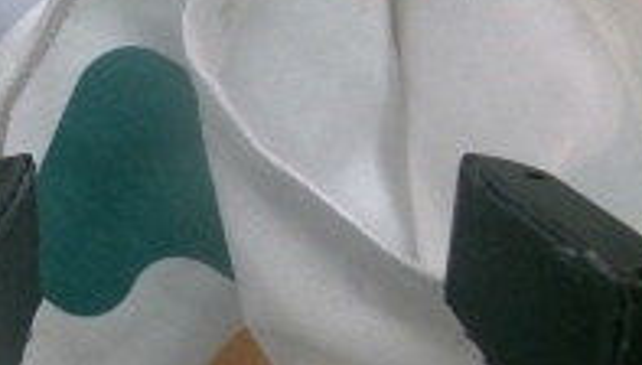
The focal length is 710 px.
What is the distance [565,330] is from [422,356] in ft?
0.222

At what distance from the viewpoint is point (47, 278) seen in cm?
23.1

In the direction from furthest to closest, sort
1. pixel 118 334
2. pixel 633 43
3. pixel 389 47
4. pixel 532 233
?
pixel 118 334
pixel 389 47
pixel 633 43
pixel 532 233

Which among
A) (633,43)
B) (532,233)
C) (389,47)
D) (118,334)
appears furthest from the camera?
(118,334)

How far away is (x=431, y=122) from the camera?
0.659 feet

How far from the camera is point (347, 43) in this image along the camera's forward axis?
18.9 cm

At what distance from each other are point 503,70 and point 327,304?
8.1 cm

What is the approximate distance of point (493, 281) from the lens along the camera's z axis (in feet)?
0.316

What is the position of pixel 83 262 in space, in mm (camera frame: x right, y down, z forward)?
(-80, 27, 228)

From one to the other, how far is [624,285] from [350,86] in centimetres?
12.2

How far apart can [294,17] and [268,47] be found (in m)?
0.010

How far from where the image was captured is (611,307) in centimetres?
7.7

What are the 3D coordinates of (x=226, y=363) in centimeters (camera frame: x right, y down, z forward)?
(-3.2, 6.0, 23.7)

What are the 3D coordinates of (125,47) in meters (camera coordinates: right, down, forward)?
(-0.064, -0.044, 0.222)

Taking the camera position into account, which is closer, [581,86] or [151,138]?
[581,86]

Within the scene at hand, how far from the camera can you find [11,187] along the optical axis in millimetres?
86

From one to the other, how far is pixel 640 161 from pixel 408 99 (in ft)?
0.200

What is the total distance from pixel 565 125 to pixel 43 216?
0.161m

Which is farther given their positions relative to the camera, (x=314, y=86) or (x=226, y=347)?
(x=226, y=347)

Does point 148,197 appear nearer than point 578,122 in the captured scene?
No

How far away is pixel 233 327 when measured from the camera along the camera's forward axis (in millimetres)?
226

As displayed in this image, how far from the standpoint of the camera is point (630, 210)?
6.34 inches

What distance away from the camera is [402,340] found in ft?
0.486
